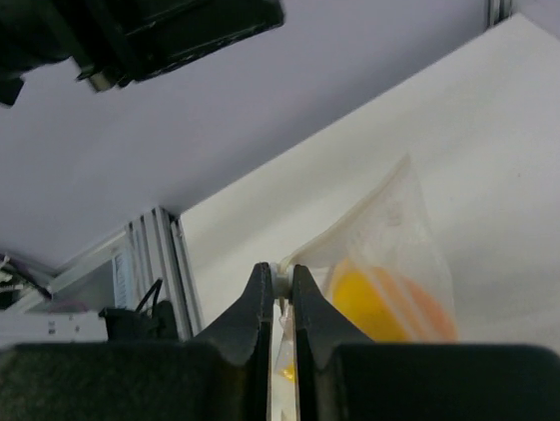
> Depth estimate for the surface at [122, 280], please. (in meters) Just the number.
0.753
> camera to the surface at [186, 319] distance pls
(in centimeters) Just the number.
65.4
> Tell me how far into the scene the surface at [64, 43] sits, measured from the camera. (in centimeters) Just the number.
19.5
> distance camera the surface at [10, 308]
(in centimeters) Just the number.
83.6
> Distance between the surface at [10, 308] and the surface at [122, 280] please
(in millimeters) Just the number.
297
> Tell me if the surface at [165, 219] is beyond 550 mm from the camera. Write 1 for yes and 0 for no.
1
